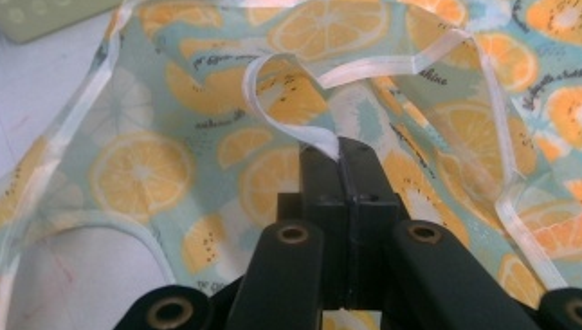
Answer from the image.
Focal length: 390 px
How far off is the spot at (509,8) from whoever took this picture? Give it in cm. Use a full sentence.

The distance from the camera to the spot at (509,8) is 26 centimeters.

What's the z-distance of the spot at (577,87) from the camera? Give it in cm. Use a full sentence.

The estimated depth of the spot at (577,87) from the camera is 22 centimeters.

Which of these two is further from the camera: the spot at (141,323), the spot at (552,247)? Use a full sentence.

Of the spot at (141,323) and the spot at (552,247), the one with the larger depth is the spot at (552,247).

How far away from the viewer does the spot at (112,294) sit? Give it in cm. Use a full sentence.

The spot at (112,294) lies at roughly 18 centimeters from the camera.

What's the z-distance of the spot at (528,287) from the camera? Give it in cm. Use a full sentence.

From where the picture was taken, the spot at (528,287) is about 17 centimeters away.

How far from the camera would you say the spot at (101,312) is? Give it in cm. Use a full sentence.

Relative to the camera, the spot at (101,312) sits at a depth of 18 centimeters.

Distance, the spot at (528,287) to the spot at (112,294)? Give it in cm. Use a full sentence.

The spot at (528,287) and the spot at (112,294) sit about 19 centimeters from each other.

